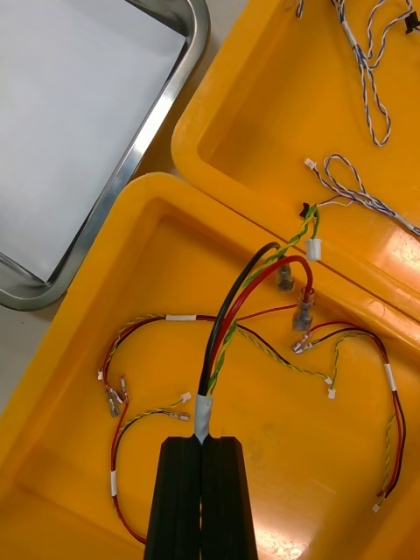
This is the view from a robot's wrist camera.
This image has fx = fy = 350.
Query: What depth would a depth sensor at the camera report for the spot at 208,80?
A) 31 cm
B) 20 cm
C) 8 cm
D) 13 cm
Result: B
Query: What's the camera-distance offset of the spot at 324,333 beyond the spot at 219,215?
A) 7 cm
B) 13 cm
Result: A
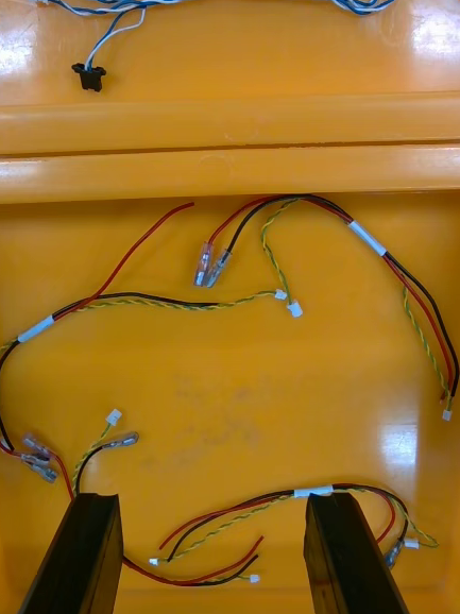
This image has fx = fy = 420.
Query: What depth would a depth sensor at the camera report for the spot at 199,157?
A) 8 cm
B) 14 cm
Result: B
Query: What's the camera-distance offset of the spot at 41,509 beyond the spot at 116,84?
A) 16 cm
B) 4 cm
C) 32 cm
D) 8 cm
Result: D
